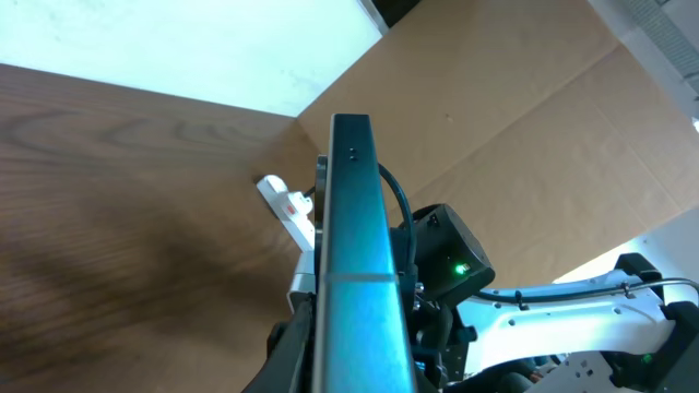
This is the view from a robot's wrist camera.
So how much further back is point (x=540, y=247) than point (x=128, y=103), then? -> Point (x=540, y=247) is farther by 40.2 cm.
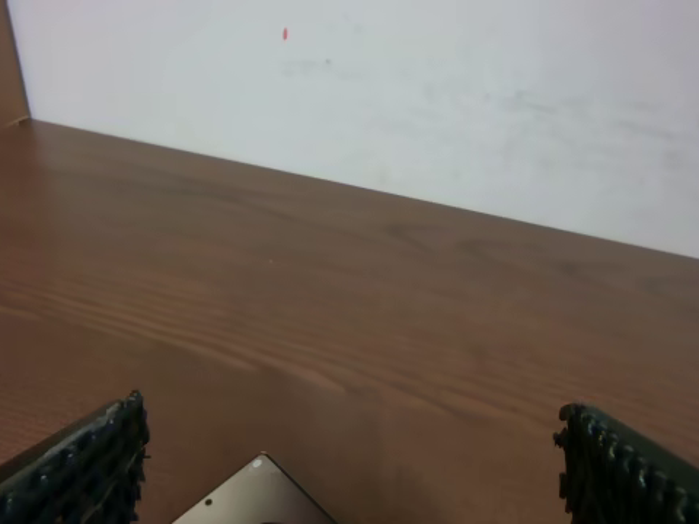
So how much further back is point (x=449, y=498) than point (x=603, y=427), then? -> Point (x=449, y=498) is farther by 18.2 cm.
